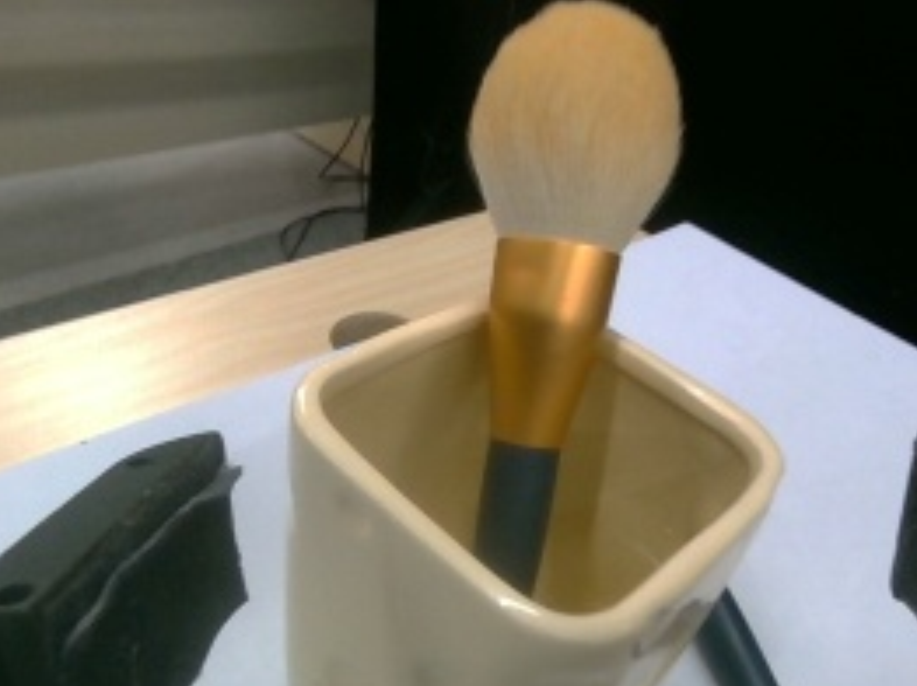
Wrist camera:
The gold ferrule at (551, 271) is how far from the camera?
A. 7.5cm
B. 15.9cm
B. 15.9cm
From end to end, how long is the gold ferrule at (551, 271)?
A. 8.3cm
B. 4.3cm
B. 4.3cm
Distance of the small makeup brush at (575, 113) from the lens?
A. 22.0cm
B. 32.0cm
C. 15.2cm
C. 15.2cm
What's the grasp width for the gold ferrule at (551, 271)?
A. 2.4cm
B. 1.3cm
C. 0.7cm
A. 2.4cm
